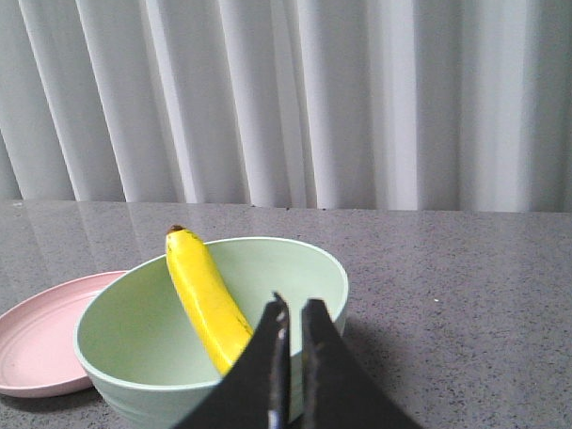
[request] I'm wondering how far point column 436, row 177 is from point column 1, row 256.
Options: 135.0 cm | 261.6 cm | 507.0 cm | 69.6 cm
[reply] 69.6 cm
[request] I'm wondering how far point column 400, row 220 is from point column 342, row 210.
Options: 10.5 cm | 15.0 cm
[reply] 10.5 cm
[request] I'm wondering how far point column 472, row 23 is from point column 550, row 272.
Options: 56.1 cm | 95.0 cm | 33.1 cm
[reply] 33.1 cm
